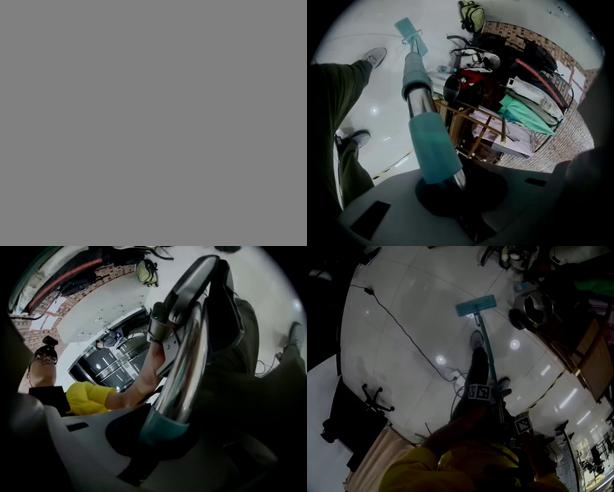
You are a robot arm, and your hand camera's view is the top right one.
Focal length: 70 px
If I'm looking through this camera, how far away is the surface at (394, 131)? Measure in cm. Round it. 50 cm
Is the camera more than 30 cm away from the surface at (409, 162)? Answer yes or no. Yes
Would you say the surface at (511, 145) or the surface at (499, 122) is farther from the camera? The surface at (499, 122)
How much distance separates the camera from the surface at (467, 150)? Measure in cm. Round it. 90 cm
